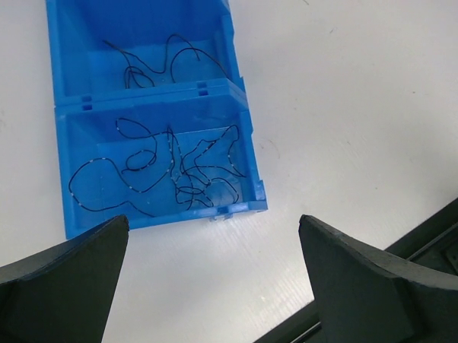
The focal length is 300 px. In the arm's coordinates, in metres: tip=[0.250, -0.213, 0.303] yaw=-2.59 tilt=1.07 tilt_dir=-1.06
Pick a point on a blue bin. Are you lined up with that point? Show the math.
Blue bin: at (88, 30)
Where the gripper would land if lowered vertically: (199, 235)
Offset right in the picture: about -0.160 m
Offset up in the picture: about 0.282 m
Picture right, in the arm's axes = (cos(yaw), sin(yaw)) = (cos(-2.59), sin(-2.59)) = (-0.852, -0.524)
Picture up, in the arm's axes = (-sin(yaw), cos(yaw)) = (0.524, -0.852)
Move = offset right * picture right + offset up * picture up = -0.160 * (-0.852, -0.524) + 0.282 * (0.524, -0.852) = (0.284, -0.156) m
Goal = tip + move = (0.250, -0.213) + (0.284, -0.156) = (0.534, -0.369) m
Length of the move = sqrt(0.284^2 + (-0.156)^2) = 0.324 m
Lined up (within 0.02 m)? 0.324 >= 0.02, so no
